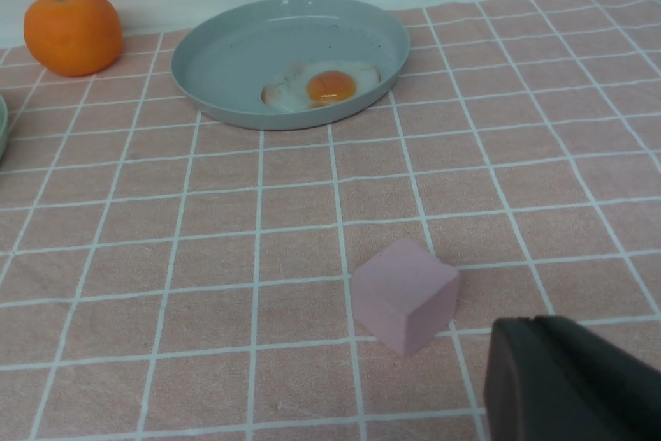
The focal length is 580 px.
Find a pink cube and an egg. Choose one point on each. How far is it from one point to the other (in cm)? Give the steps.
Pink cube: pixel (404, 283), depth ≈ 25.0 cm
Egg: pixel (316, 84), depth ≈ 43.5 cm
Gap in the image plane ≈ 13.4 cm
Depth gap = 43.5 − 25.0 = 18.5 cm
Total distance = √(gap in the image plane² + depth gap²) = √(13.4² + 18.5²) = 22.8 cm
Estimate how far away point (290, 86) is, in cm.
44.0
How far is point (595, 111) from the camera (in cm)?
39.3
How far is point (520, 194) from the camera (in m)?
0.34
